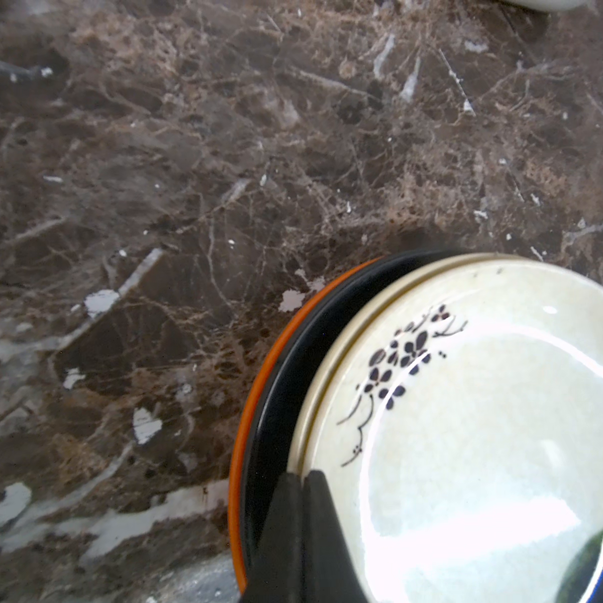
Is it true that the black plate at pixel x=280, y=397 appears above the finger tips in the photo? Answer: Yes.
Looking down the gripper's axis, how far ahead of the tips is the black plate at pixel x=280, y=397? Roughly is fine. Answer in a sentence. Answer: That'd be 2 cm.
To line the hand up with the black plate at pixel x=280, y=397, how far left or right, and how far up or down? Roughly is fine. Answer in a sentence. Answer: It needs 0 cm left and 2 cm up.
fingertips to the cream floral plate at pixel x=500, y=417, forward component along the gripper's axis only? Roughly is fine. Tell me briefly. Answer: About 4 cm along the axis.
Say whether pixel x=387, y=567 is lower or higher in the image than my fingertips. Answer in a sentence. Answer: Pixel x=387, y=567 is lower in the image.
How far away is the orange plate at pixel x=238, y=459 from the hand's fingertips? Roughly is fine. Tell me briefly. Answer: 2 cm, roughly.
